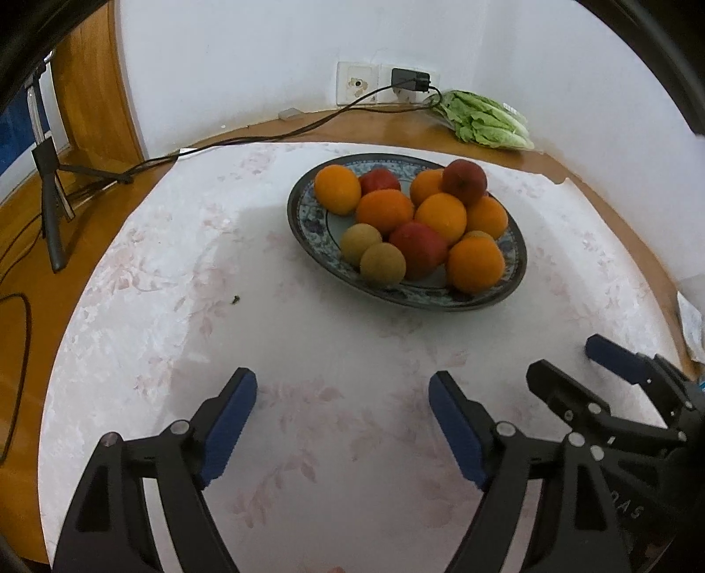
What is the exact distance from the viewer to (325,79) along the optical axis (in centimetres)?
34.6

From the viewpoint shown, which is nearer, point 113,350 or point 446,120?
point 113,350

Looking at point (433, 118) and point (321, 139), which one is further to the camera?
point (433, 118)

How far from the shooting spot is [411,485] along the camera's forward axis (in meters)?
0.097

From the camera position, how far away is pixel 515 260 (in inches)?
6.26

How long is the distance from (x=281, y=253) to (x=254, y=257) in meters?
0.018

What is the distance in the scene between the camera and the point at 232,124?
326 millimetres

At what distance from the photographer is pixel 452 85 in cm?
45.7

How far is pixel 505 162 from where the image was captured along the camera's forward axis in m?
0.320

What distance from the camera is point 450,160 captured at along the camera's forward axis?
285 millimetres

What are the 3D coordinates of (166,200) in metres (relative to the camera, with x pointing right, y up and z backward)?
(-0.169, 0.097, -0.208)

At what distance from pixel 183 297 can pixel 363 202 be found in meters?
0.124

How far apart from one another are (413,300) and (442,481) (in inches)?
3.57

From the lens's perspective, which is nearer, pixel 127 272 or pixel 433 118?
pixel 127 272

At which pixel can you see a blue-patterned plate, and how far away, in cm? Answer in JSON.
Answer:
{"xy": [300, 221], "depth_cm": 16.7}

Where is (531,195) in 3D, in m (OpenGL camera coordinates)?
(0.233, 0.131, -0.256)

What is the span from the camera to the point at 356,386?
0.124 m

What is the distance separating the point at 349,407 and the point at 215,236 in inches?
5.82
